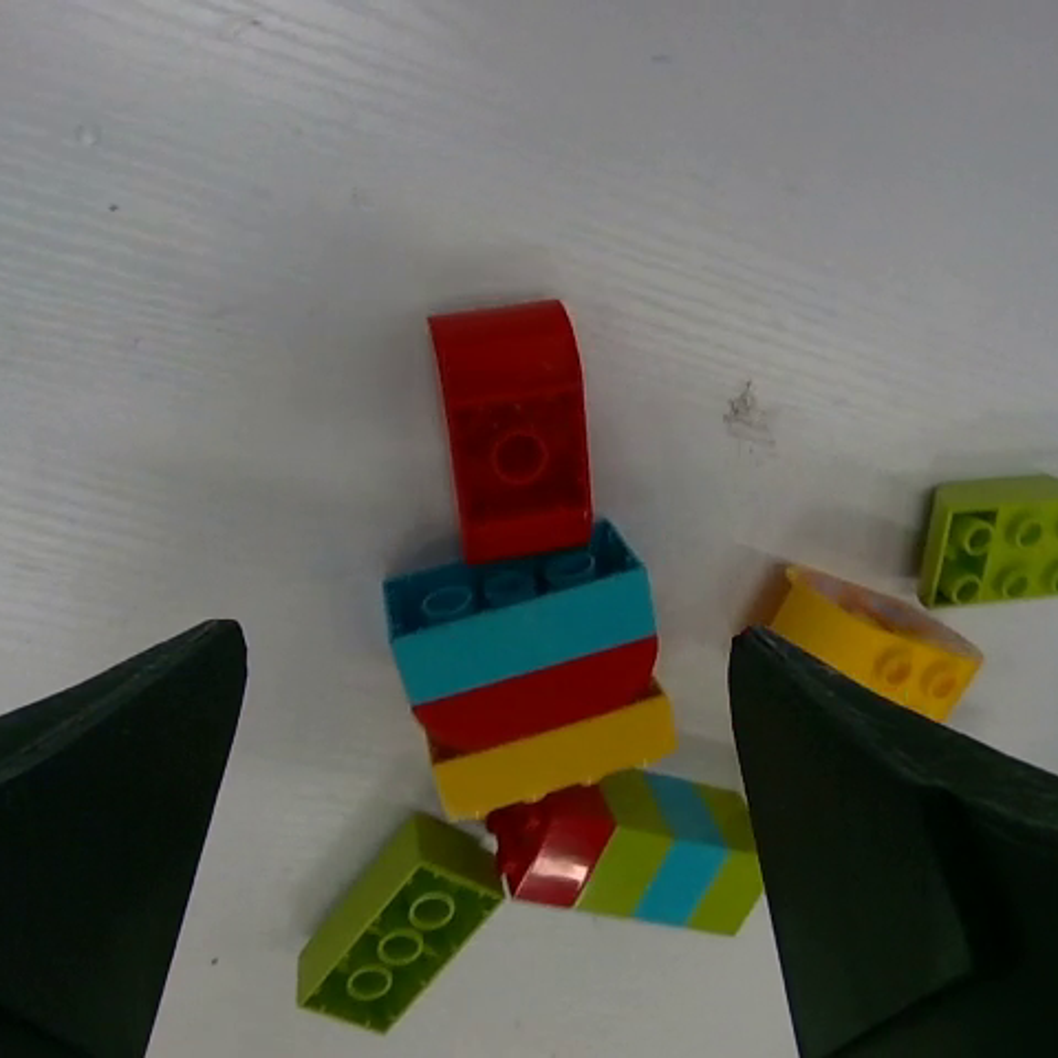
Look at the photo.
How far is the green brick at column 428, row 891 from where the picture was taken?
approx. 9.6 in

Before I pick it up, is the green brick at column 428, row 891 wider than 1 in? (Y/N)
Y

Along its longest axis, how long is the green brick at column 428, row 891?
approx. 2.7 in

